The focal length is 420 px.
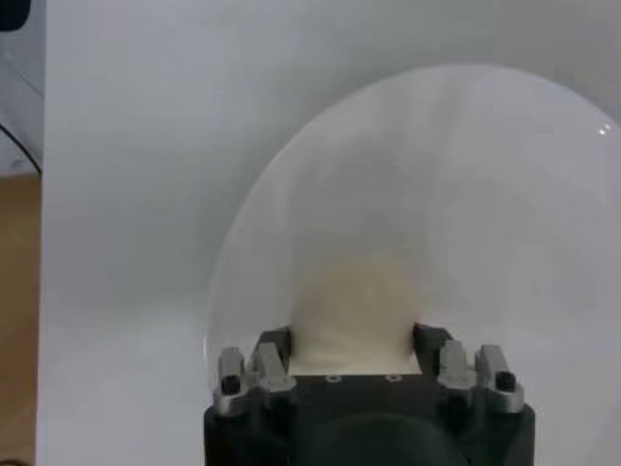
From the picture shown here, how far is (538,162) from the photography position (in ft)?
0.824

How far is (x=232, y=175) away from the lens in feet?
0.791

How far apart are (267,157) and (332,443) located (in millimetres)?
163

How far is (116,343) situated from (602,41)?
36.1cm

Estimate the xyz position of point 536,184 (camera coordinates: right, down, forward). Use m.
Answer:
(0.143, -0.031, 0.255)

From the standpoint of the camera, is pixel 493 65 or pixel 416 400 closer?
pixel 416 400

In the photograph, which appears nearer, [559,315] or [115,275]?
[115,275]

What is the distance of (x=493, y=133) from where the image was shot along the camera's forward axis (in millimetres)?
244

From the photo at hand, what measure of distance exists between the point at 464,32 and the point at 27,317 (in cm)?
101.1

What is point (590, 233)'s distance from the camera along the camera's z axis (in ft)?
0.855

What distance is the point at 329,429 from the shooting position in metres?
0.131

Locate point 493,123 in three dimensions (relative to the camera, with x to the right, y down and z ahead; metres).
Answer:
(0.109, -0.065, 0.241)

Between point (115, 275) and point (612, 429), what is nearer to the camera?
point (115, 275)

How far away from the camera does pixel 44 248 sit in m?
0.229

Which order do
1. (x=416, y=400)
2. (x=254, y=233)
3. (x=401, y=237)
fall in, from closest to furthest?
1. (x=416, y=400)
2. (x=254, y=233)
3. (x=401, y=237)

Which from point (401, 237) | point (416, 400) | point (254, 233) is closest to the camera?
point (416, 400)

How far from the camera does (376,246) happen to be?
246mm

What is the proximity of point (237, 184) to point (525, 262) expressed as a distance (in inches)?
7.39

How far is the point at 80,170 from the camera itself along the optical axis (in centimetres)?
23.1

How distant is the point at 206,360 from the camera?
0.731 feet

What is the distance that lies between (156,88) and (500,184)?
0.210m

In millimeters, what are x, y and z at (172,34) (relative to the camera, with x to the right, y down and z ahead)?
(-76, -109, 235)

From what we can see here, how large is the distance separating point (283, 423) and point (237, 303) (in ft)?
0.310
